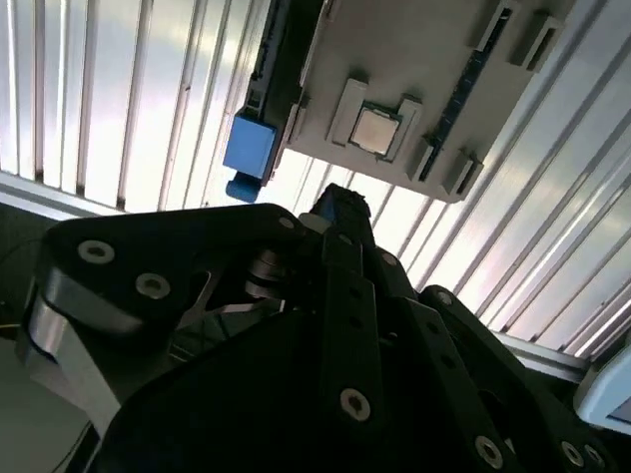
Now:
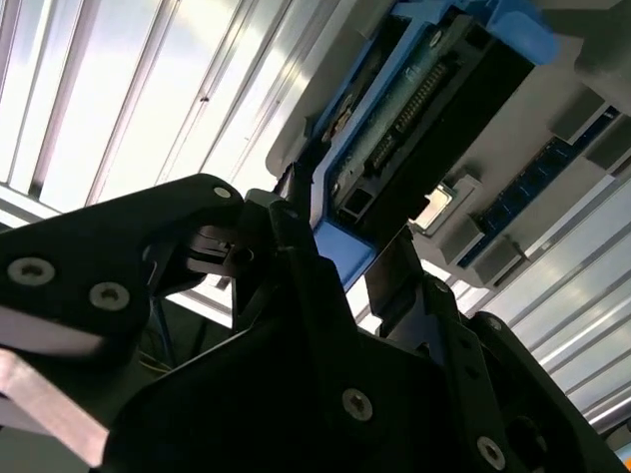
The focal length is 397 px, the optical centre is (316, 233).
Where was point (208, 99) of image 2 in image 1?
[189, 87]
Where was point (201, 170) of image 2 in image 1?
[197, 147]
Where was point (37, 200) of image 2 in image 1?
[83, 197]
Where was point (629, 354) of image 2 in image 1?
[623, 243]
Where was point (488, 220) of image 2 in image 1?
[437, 135]
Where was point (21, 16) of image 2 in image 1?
[48, 58]
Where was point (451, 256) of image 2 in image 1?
[412, 175]
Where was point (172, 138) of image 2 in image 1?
[170, 126]
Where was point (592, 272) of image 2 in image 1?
[557, 168]
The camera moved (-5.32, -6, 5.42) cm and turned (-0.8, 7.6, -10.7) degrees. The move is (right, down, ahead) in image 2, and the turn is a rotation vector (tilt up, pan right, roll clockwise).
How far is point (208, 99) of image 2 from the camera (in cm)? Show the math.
Match in image 1: (189, 87)
Lens distortion: small
With the camera's turn undone = (189, 87) rotated by (0.8, -7.6, 10.7) degrees = (160, 46)
Parallax in y = 46 - 99 = -53 px
Pixels from centre = 46 - 233 = -187 px
Depth = (focal length * move down - pixels from centre * move ahead) / parallax = (397 * (-6) - (-187) * 5.42) / (-53) = (-2382 - (-1013.54)) / (-53) = -1368.46 / (-53) = 25.8 cm
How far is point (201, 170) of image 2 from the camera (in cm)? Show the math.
Match in image 1: (197, 147)
Lens distortion: small
With the camera's turn undone = (197, 147) rotated by (0.8, -7.6, 10.7) degrees = (157, 110)
Parallax in y = 110 - 170 = -60 px
Pixels from centre = 110 - 233 = -123 px
Depth = (focal length * move down - pixels from centre * move ahead) / parallax = (397 * (-6) - (-123) * 5.42) / (-60) = (-2382 - (-666.66)) / (-60) = -1715.34 / (-60) = 28.6 cm
